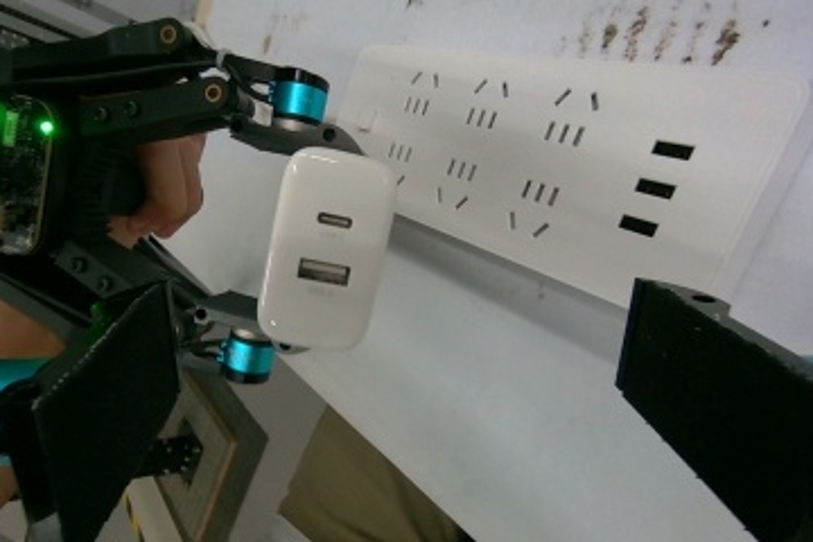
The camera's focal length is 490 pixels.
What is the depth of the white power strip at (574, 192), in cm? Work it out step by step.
True size ≈ 8.9 cm
Edge pixels: (567, 283), (585, 63)
Size in pixels = √((585 - 567)² + (283 - 63)²) = 221 px
Depth = focal length × true size / size in pixels = 490 × 8.9 / 221 = 19.7 cm
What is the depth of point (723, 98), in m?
0.16
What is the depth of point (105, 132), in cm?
14.6
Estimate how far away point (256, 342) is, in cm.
14.5
